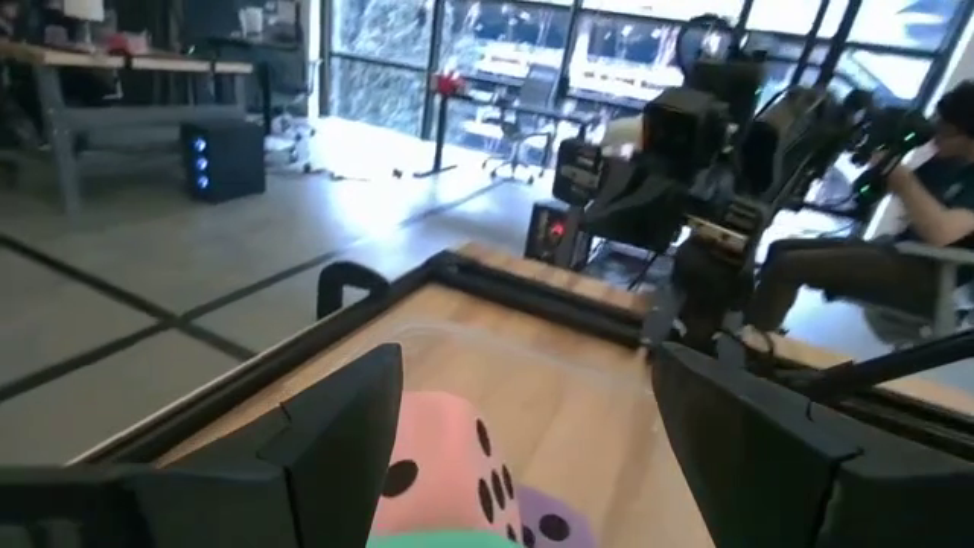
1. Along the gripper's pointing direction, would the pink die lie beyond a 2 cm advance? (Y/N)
Y
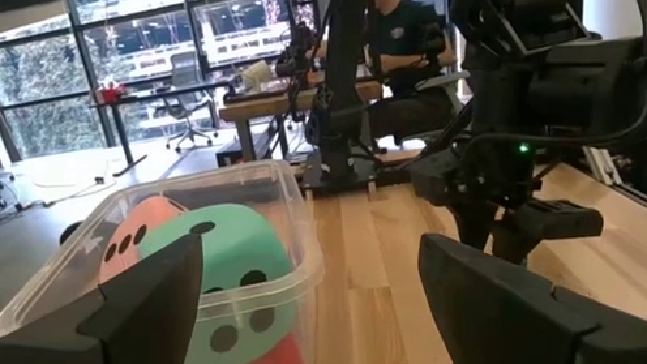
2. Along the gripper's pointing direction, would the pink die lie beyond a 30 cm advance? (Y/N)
N
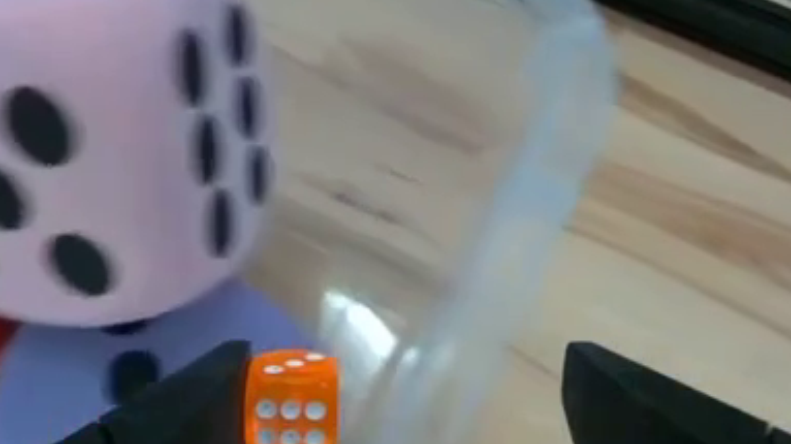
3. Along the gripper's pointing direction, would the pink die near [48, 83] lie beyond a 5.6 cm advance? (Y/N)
N
